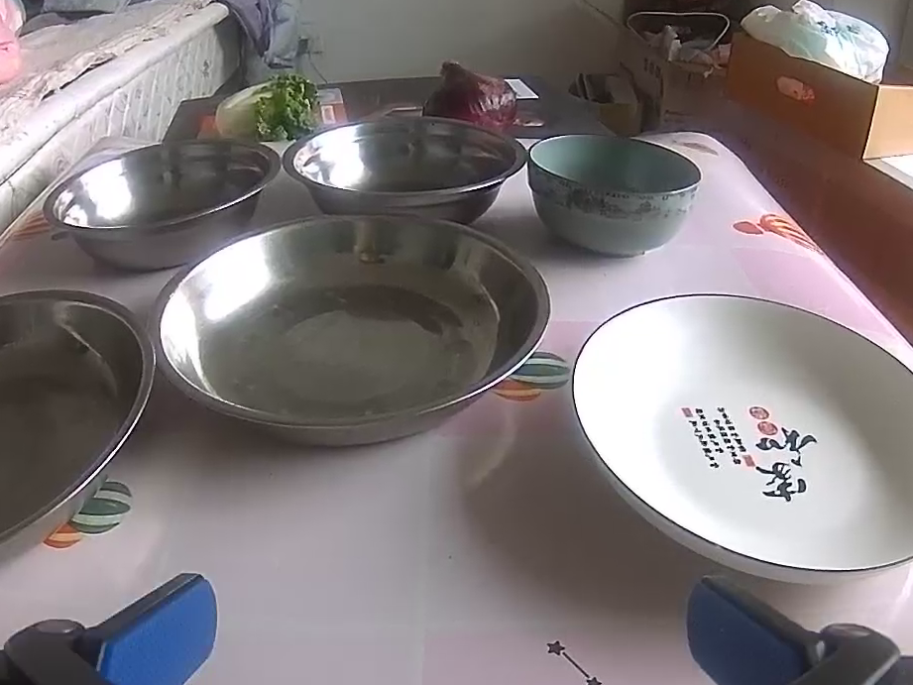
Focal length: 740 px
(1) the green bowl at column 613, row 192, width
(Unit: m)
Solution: 0.101 m wide.
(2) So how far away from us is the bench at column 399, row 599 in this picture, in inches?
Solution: Approximately 10.3 in.
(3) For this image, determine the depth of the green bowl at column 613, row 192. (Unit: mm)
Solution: 414 mm, roughly.
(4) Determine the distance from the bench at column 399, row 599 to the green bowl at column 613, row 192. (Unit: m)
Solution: About 0.273 m apart.
